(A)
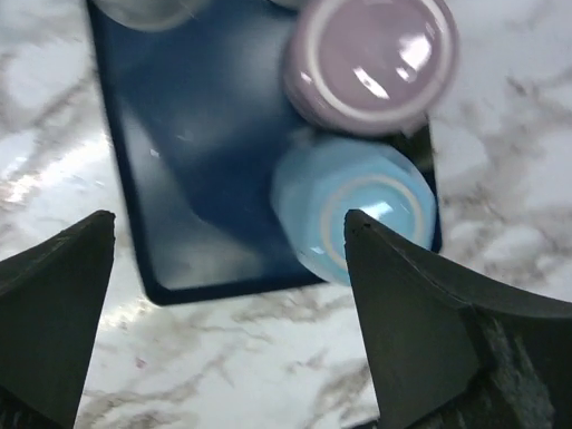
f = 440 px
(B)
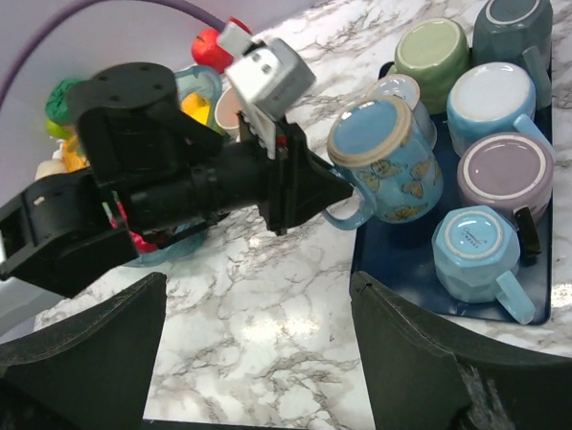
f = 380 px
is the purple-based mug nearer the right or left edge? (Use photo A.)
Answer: right
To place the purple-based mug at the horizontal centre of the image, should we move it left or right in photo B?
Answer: left
